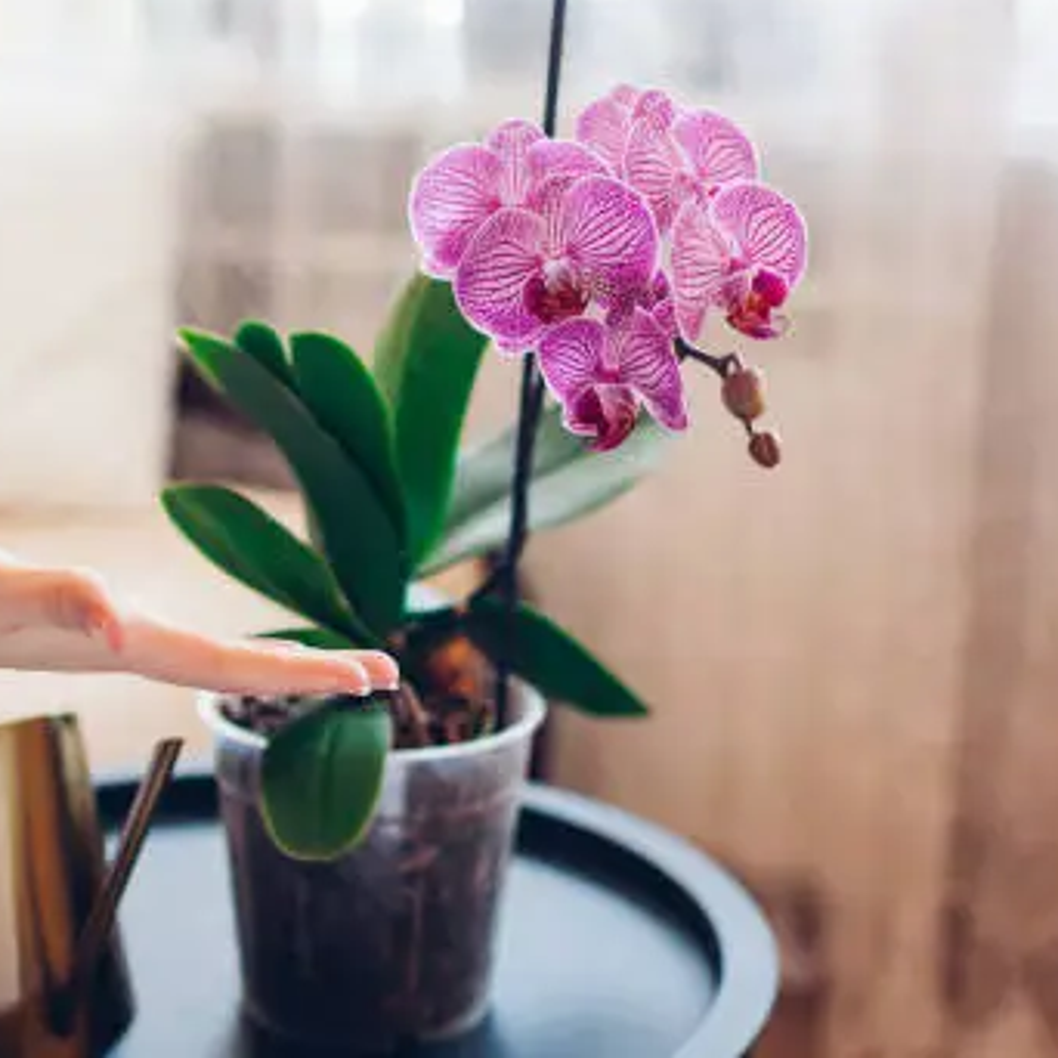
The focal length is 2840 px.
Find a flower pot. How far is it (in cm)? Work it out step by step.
Pixel: (378, 895)
Edge pixels: (264, 1028), (542, 700)
Apparent size = √((542 − 264)² + (1028 − 700)²) = 430 px
Real size ≈ 15.7 cm
Depth = focal length × real size / apparent size = 2840 × 15.7 / 430 = 103.7 cm
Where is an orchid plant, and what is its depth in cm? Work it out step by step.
Pixel: (397, 416)
Edge pixels: (267, 824), (685, 109)
Apparent size = √((685 − 267)² + (824 − 109)²) = 828 px
Real size ≈ 29.2 cm
Depth = focal length × real size / apparent size = 2840 × 29.2 / 828 = 100.2 cm
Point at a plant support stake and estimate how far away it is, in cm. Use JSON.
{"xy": [527, 360], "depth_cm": 101.8}
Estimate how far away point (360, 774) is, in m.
0.986
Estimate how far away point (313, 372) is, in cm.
104.5
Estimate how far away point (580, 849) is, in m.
1.227
